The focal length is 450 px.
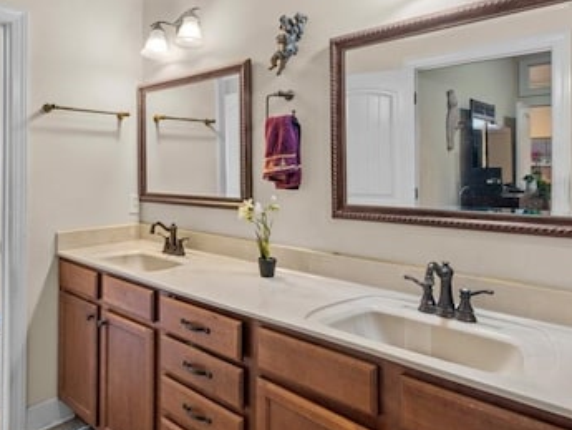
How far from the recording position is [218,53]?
7.42 feet

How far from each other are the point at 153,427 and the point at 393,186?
1.31 m

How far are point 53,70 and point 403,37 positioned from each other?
169cm

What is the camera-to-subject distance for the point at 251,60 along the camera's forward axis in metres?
2.15

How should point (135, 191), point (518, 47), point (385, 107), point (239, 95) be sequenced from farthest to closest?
point (135, 191), point (239, 95), point (385, 107), point (518, 47)

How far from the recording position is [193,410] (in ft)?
5.48

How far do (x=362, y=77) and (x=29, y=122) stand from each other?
62.6 inches

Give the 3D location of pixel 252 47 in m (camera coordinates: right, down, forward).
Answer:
(-0.16, -0.81, 2.14)

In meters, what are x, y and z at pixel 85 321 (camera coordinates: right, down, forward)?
(-0.97, 0.51, 2.10)

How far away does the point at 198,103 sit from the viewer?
235 centimetres

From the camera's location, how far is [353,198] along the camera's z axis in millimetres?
1896

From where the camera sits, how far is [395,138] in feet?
5.88

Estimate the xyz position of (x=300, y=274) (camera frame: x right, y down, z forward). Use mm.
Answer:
(45, 243, 2007)

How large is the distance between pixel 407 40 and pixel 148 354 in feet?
5.08

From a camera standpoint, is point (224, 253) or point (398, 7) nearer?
point (398, 7)

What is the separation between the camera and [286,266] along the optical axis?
6.84 feet

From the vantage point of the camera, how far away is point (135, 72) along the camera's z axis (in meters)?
2.59

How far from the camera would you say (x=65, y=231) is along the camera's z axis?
2284 mm

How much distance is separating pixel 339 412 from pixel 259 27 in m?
1.63

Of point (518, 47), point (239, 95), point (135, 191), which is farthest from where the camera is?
point (135, 191)

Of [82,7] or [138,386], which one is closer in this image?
[138,386]

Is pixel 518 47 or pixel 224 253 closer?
pixel 518 47

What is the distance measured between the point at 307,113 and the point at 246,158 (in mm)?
385
